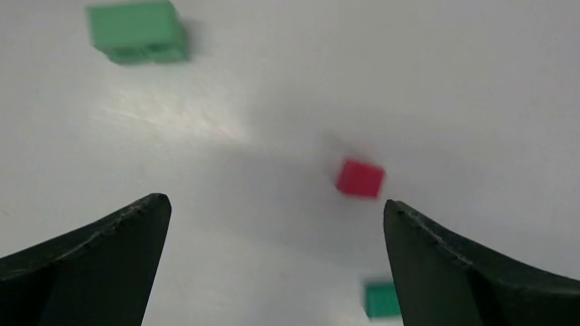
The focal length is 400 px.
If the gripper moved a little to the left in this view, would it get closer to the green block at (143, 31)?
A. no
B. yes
B
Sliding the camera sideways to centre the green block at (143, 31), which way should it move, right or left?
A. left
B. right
A
